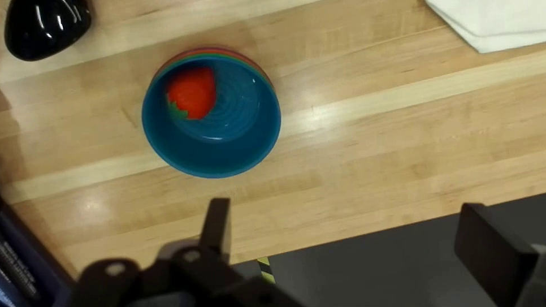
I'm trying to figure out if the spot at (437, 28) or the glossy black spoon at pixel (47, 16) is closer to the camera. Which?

The glossy black spoon at pixel (47, 16).

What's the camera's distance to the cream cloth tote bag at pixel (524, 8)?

Approximately 40.2cm.

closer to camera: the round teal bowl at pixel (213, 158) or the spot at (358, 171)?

The round teal bowl at pixel (213, 158).

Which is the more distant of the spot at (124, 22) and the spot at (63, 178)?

The spot at (63, 178).

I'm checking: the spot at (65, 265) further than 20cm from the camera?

Yes.

